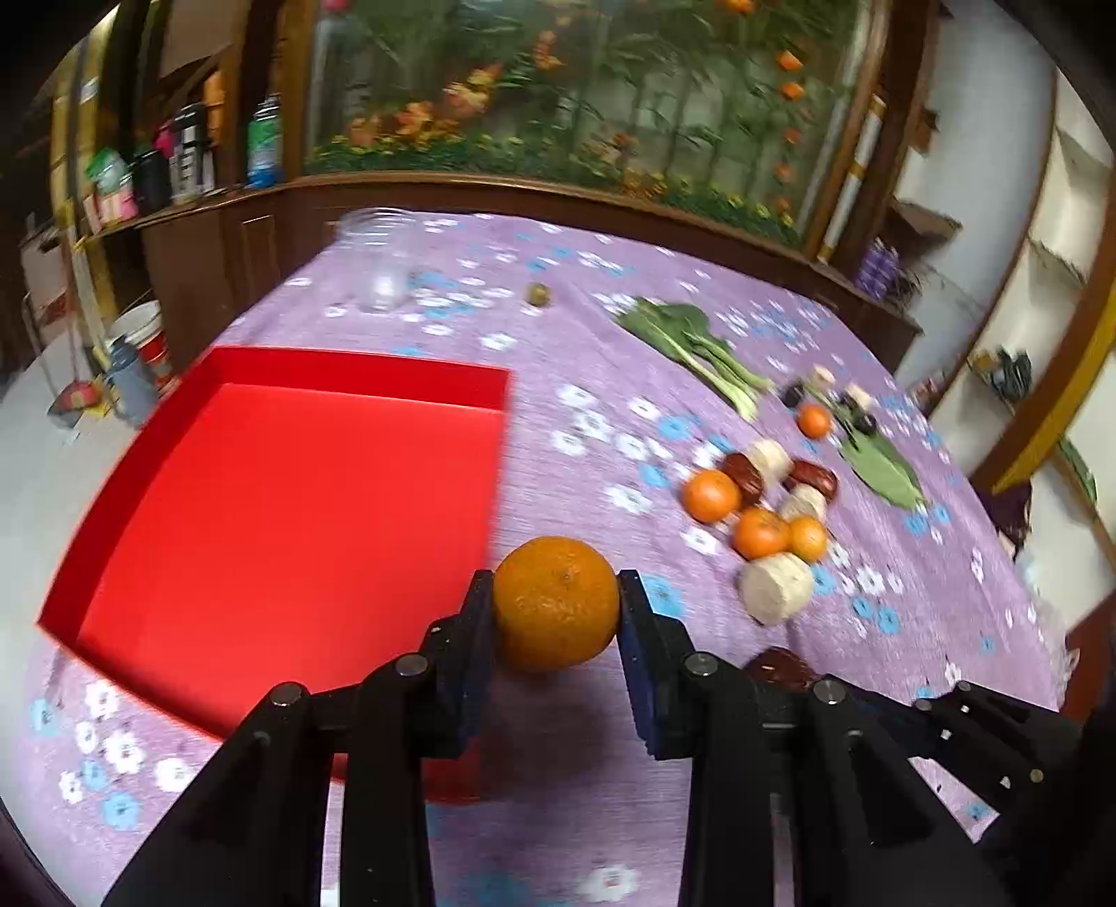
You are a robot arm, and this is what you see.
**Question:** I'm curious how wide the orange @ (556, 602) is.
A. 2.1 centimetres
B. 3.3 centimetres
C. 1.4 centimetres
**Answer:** B

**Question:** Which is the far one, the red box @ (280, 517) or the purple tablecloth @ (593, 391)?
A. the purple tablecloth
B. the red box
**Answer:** A

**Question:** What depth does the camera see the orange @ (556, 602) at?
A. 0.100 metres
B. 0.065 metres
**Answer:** A

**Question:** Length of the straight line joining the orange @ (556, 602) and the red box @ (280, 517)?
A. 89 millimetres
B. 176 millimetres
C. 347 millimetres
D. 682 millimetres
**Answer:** B

